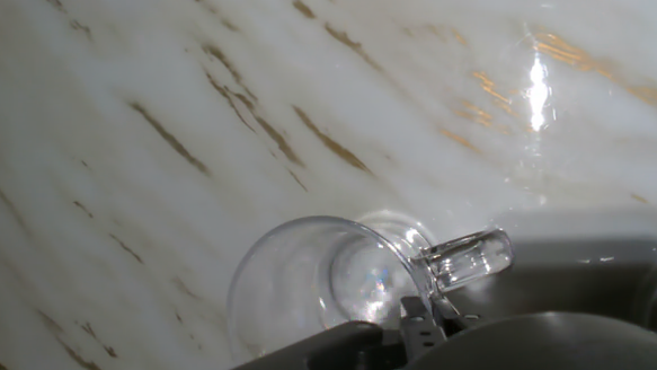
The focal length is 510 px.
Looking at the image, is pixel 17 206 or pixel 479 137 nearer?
pixel 479 137

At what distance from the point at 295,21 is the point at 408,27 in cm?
8.0

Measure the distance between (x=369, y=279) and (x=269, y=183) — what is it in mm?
110

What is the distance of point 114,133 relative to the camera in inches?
16.24

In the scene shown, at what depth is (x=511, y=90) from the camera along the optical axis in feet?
1.007

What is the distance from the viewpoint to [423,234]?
328 millimetres

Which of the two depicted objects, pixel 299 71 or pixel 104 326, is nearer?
pixel 299 71

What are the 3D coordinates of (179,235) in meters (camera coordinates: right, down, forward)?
(-0.114, 0.038, 0.394)

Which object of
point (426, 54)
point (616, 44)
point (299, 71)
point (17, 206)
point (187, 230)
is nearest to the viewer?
point (616, 44)

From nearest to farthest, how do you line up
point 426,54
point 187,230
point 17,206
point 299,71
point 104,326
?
1. point 426,54
2. point 299,71
3. point 187,230
4. point 104,326
5. point 17,206

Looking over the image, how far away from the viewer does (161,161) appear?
1.304 ft

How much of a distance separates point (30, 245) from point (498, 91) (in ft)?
1.316

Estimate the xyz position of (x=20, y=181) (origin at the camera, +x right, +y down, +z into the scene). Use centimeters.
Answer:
(-26.6, -0.3, 45.0)

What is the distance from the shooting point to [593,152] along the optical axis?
0.959 feet

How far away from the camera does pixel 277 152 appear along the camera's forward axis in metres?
0.363

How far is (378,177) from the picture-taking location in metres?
0.338

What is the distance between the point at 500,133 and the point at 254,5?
0.193 m

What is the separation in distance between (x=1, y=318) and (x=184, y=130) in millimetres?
256

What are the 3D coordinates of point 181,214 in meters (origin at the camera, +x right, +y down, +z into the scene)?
(-0.112, 0.023, 0.393)

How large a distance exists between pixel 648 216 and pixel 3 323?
1.690 feet

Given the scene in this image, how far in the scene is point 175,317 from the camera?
398mm

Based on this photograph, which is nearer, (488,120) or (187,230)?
(488,120)

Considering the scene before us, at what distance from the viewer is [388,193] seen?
1.101 feet
